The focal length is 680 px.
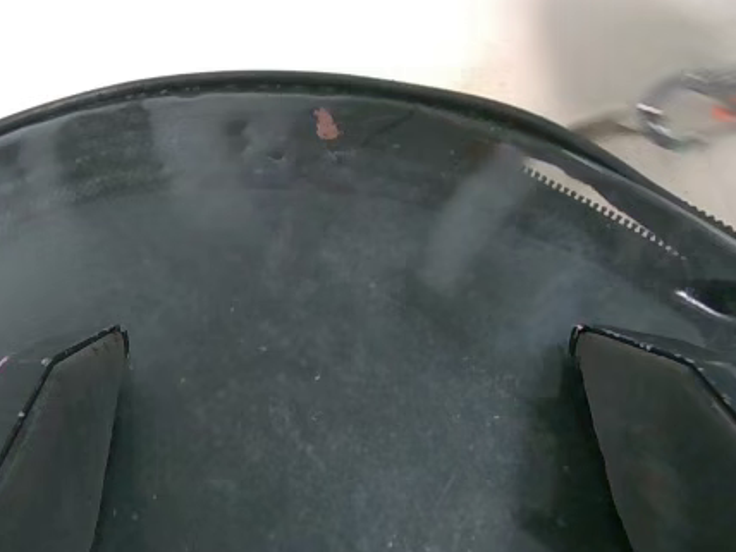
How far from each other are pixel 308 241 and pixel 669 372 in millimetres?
63

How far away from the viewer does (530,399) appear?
105 mm

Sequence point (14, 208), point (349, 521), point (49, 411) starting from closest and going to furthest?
point (49, 411), point (349, 521), point (14, 208)

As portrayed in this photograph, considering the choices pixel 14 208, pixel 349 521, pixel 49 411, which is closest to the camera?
pixel 49 411

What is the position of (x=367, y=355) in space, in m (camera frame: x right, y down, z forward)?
(0.000, 0.013, 0.108)

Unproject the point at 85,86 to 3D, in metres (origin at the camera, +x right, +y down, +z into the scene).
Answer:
(-0.071, -0.048, 0.165)

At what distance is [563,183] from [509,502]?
0.06 meters

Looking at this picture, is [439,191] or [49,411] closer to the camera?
[49,411]

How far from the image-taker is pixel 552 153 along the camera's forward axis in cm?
12.4

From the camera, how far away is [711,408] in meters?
0.07

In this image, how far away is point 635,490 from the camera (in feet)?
0.28

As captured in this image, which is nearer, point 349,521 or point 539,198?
point 349,521

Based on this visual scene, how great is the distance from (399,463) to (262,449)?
20 mm

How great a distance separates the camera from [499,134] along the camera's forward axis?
127 mm

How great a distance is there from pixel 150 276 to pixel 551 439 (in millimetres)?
70

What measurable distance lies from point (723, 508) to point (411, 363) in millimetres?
48

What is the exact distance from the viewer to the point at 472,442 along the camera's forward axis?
10.1cm

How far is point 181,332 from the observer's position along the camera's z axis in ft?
0.36

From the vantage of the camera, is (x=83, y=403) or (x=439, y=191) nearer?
(x=83, y=403)

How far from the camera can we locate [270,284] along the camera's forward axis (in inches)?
4.54

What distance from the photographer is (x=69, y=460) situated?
7.4 cm

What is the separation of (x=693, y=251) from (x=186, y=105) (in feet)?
0.32

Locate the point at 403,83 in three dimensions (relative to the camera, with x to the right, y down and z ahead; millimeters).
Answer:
(7, -38, 136)
